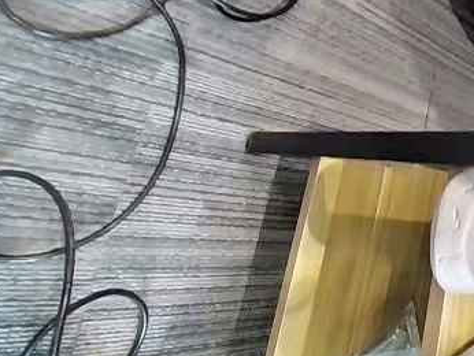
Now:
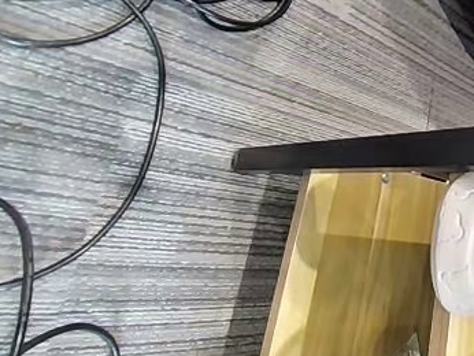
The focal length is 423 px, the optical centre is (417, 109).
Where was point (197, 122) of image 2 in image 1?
[215, 107]
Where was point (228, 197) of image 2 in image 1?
[242, 176]
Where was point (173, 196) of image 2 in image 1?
[193, 175]
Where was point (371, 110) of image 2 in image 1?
[376, 95]
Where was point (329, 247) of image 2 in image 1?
[336, 224]
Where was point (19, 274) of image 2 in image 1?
[58, 245]
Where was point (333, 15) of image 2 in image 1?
[341, 4]
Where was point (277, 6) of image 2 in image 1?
out of view
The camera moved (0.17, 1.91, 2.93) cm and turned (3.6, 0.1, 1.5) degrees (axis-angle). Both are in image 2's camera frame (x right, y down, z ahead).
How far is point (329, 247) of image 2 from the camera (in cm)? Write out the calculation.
Same point in image 1: (336, 224)
Lens distortion: small
Corrected for the turn = (336, 224) rotated by (-3.6, -0.1, -1.5) degrees = (337, 255)
Parallax in x = 337 - 329 = 8 px, too small to triangulate
Estimated depth ~ 38.7 cm
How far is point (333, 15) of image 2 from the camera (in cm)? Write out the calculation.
Same point in image 1: (341, 4)
Lens distortion: small
Corrected for the turn = (341, 4) rotated by (-3.6, -0.1, -1.5) degrees = (339, 34)
Parallax in y = 34 - 15 = 19 px
Pixels from centre = 34 - 109 = -75 px
Depth = (focal length * move down - pixels from centre * move ahead) / parallax = (423 * 1.91 - (-75) * 2.93) / 19 = (807.93 - (-219.75)) / 19 = 1027.68 / 19 = 54.1 cm
